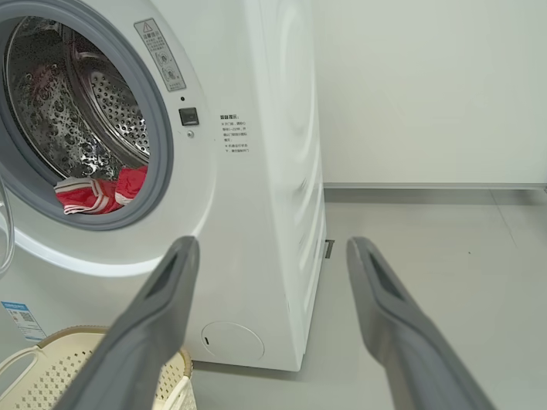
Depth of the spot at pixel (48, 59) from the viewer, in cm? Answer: approximately 58.0 centimeters
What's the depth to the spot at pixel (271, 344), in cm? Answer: approximately 58.3 centimeters
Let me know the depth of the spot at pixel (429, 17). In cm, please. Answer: approximately 81.2 centimeters
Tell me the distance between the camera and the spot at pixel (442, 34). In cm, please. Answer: approximately 82.2 centimeters
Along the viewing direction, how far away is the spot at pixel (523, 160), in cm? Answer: approximately 92.6 centimeters
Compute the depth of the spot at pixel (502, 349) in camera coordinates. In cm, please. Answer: approximately 62.2 centimeters
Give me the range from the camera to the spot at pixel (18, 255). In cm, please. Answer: approximately 59.4 centimeters
